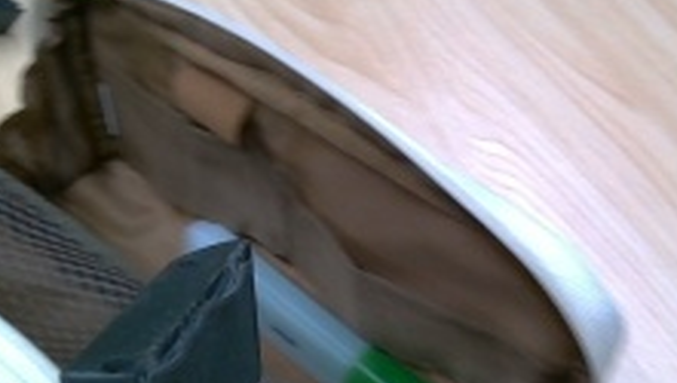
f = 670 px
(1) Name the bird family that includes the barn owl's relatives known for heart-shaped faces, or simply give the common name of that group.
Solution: Barn owls (Tytonidae)
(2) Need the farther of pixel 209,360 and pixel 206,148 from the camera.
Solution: pixel 206,148
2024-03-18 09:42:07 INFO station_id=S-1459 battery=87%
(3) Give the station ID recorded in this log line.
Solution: The station ID is S-1459.
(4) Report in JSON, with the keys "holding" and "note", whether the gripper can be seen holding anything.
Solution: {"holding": null, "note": "no clear grip on any object can be seen"}
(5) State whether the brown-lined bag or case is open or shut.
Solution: The brown-lined bag or case is open, with its inside showing.
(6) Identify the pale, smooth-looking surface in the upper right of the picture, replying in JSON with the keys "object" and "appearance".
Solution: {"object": "tabletop or similar flat surface", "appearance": "light wood grain"}
